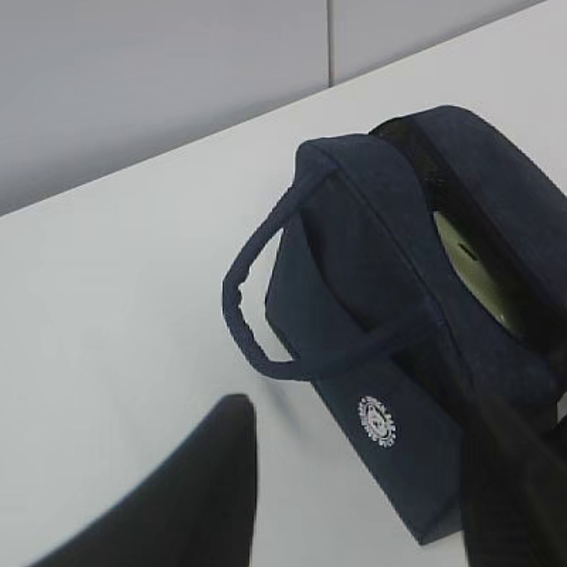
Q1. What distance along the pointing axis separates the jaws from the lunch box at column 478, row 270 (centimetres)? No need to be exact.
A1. Around 27cm.

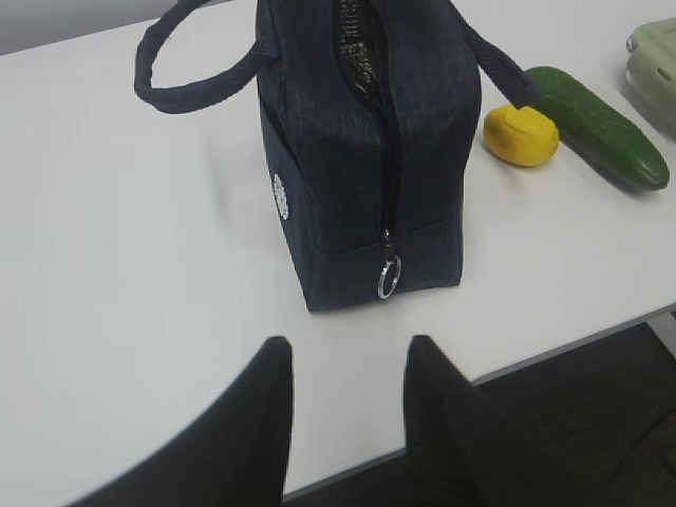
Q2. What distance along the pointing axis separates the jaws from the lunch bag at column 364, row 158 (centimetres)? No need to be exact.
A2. Around 15cm.

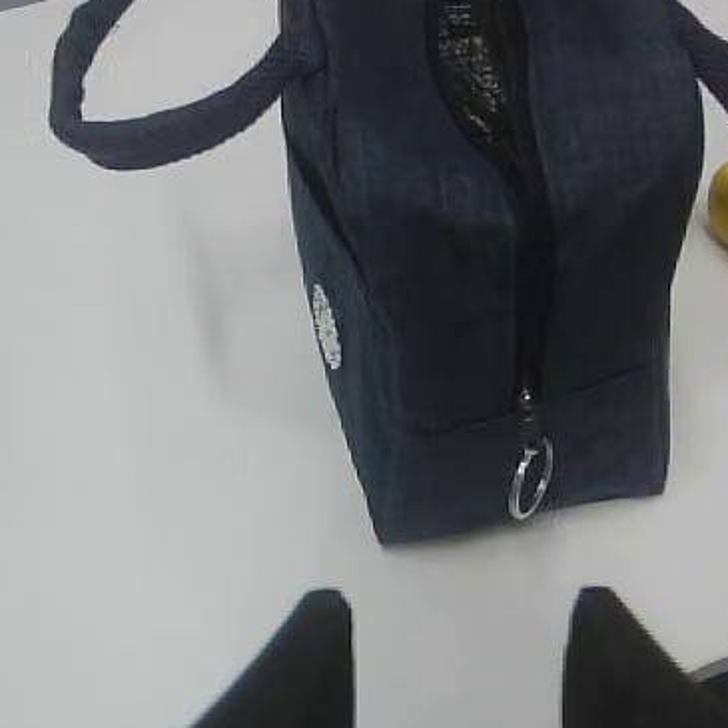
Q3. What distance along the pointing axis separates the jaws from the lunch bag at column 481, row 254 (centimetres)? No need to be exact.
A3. Around 15cm.

